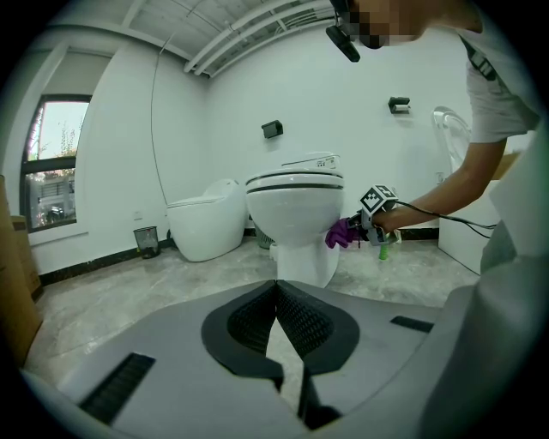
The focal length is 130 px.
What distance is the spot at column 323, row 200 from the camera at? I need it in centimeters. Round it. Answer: about 32 centimeters
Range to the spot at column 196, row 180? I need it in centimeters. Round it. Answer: about 153 centimeters
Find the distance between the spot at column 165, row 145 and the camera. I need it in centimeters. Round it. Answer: about 115 centimeters
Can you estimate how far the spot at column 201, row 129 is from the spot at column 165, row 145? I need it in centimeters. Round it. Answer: about 61 centimeters
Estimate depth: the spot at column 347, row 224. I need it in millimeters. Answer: about 395 millimeters
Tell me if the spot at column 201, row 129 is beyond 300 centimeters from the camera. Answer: no
